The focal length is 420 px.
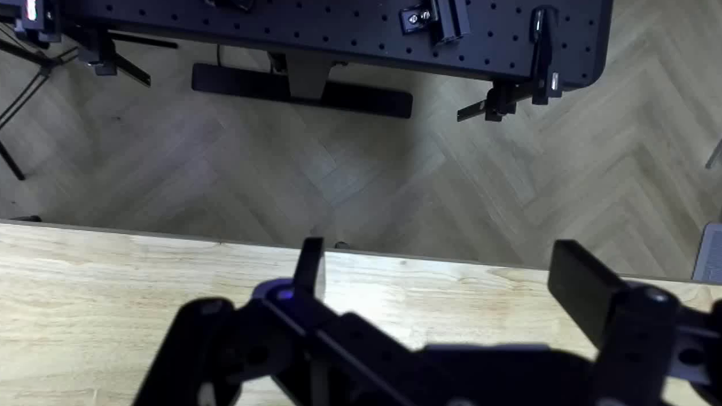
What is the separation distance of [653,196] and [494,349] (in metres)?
1.67

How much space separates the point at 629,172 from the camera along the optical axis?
143.2cm

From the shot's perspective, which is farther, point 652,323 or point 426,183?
point 426,183

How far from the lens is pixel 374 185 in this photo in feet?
4.26

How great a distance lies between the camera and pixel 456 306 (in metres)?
0.57

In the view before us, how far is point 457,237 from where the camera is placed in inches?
53.20

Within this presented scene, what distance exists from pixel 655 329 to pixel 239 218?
4.023 ft

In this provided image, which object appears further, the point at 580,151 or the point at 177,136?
the point at 580,151

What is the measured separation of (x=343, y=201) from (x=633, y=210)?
100.1cm

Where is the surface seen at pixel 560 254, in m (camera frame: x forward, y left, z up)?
(0.152, -0.072, -0.019)

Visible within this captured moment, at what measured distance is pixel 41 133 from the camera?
3.764 ft

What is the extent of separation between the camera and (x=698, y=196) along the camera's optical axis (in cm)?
148.2

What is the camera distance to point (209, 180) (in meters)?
1.22

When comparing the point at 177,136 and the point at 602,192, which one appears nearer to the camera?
the point at 177,136

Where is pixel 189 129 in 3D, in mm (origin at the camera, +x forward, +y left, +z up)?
(1205, 491, 211)

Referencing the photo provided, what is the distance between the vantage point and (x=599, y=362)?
82 millimetres

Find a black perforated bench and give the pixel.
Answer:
(336, 30)

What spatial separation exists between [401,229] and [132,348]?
913 mm
